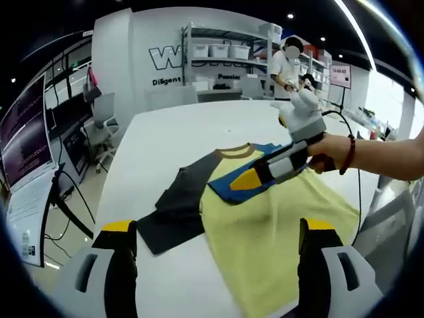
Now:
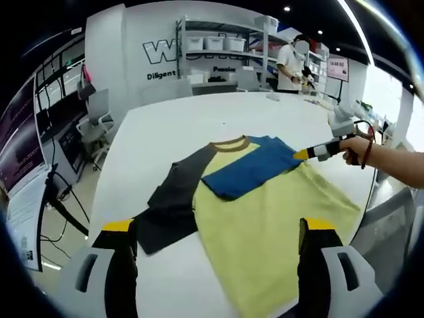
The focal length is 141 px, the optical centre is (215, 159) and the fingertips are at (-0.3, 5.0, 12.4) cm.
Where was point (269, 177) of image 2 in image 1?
[273, 182]
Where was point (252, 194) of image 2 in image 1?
[257, 198]
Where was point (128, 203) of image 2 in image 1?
[134, 206]
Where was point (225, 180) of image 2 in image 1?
[231, 185]
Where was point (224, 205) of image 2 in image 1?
[230, 208]
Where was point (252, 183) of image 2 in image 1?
[256, 188]
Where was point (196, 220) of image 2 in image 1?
[203, 223]
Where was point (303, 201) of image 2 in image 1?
[305, 205]
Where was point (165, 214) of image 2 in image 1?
[173, 217]
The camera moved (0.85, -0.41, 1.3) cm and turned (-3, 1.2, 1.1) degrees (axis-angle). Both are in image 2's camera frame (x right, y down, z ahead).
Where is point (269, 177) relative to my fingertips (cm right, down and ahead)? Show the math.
In image 1: (273, 182)
Lens distortion: small
With the camera's turn undone = (273, 182) rotated by (3, -1.2, -1.1) degrees = (270, 173)
Parallax in y = 173 − 177 = -4 px, too small to triangulate
Estimated depth ≈ 31.7 cm
Right of the camera ≈ 13.1 cm
Down from the camera ≈ 4.3 cm
From the fingertips = (right, down, depth) − fingertips = (13.1, 4.3, 31.7) − (-0.3, 5.0, 12.4) = (13.4, -0.7, 19.3) cm
Between the fingers? no
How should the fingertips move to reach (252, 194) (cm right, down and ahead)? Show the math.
In image 1: (257, 198)
Lens distortion: small
With the camera's turn undone = (257, 198) rotated by (3, -1.2, -1.1) degrees = (254, 189)
Parallax in y = 189 − 194 = -5 px, too small to triangulate
Estimated depth ≈ 28.2 cm
Right of the camera ≈ 7.9 cm
Down from the camera ≈ 7.4 cm
From the fingertips = (right, down, depth) − fingertips = (7.9, 7.4, 28.2) − (-0.3, 5.0, 12.4) = (8.2, 2.4, 15.8) cm
Between the fingers? no
